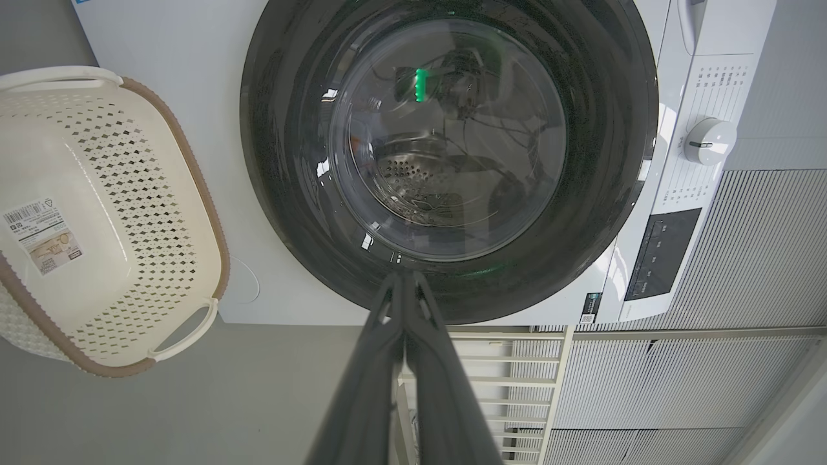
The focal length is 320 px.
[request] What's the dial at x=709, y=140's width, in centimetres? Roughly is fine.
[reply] approx. 5 cm
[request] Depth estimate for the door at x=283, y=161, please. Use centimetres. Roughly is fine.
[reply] approx. 37 cm
